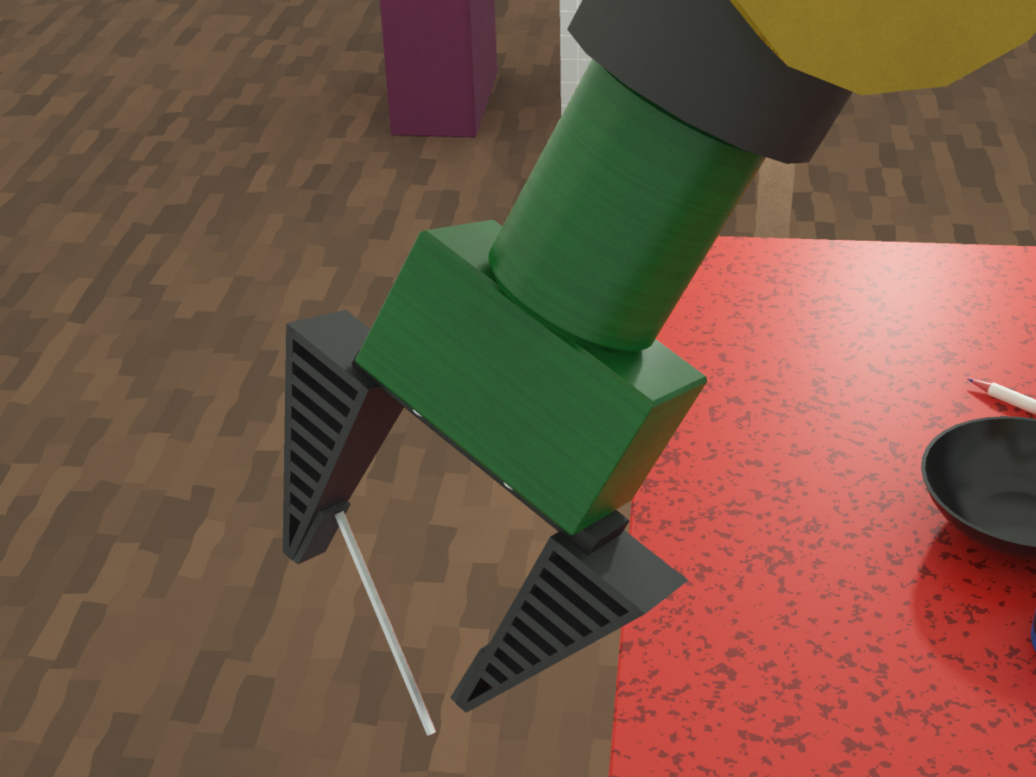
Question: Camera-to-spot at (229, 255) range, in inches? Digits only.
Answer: 122.2

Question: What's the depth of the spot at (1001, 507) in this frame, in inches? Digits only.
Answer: 41.6

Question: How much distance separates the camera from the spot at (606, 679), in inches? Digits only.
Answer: 80.9

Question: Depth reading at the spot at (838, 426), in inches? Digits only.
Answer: 45.3

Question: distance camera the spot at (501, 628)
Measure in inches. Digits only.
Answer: 16.3

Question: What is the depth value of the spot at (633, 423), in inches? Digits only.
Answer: 14.7

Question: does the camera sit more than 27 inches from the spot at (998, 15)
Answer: no

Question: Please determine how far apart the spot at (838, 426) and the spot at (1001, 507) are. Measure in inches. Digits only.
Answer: 5.8

